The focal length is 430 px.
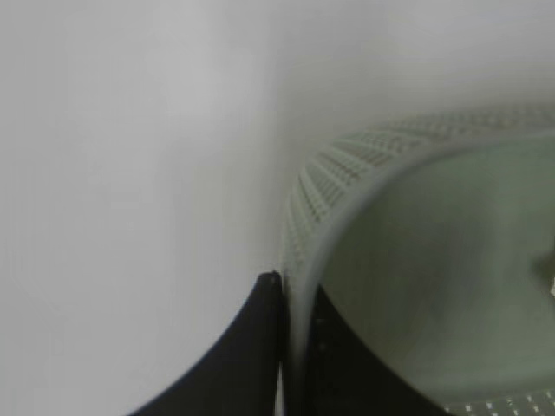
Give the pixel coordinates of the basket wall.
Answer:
(346, 173)

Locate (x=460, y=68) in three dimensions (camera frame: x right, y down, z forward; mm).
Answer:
(87, -60, 205)

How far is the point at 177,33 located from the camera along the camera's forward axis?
18.6 cm

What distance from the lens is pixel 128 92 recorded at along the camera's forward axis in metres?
0.193

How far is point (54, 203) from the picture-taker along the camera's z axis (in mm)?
208

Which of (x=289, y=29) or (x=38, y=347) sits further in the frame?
(x=38, y=347)

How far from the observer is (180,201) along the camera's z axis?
214mm

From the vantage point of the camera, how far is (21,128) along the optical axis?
0.638 ft

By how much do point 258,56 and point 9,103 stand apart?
0.112 metres

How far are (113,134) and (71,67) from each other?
1.29 inches

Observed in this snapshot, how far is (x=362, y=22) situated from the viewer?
0.192 metres

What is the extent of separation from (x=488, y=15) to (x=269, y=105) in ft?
0.355

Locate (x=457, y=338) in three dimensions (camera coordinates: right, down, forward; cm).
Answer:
(8.2, 6.6, 19.6)

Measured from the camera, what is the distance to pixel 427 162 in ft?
0.584

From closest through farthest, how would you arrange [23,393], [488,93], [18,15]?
[18,15], [488,93], [23,393]

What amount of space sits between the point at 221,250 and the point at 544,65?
18.4 cm

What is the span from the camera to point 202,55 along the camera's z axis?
0.190 meters

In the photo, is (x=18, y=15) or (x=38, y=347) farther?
(x=38, y=347)
